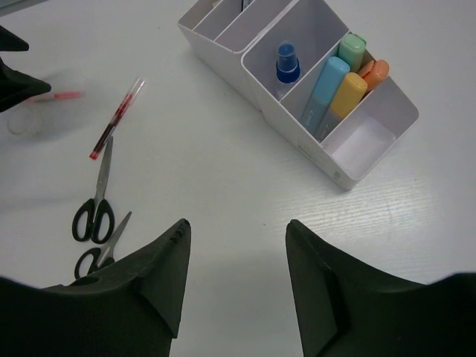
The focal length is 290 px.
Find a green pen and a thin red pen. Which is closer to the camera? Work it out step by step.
Green pen: pixel (352, 44), depth ≈ 25.4 cm
Thin red pen: pixel (134, 89), depth ≈ 44.1 cm
Comparison: 25.4 < 44.1
Closer to the camera: green pen
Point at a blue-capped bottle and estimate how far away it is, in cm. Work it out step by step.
Location: (288, 70)
Edges: (277, 71), (300, 71)
Apparent span = 300 − 277 = 23 px
Physical span ≈ 2.2 cm
Depth = focal length × physical span / apparent span = 290 × 2.2 / 23 = 27.7 cm
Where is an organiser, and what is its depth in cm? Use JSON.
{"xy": [236, 41], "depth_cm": 30.3}
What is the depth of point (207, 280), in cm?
35.9
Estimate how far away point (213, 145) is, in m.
0.394
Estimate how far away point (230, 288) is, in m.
0.352
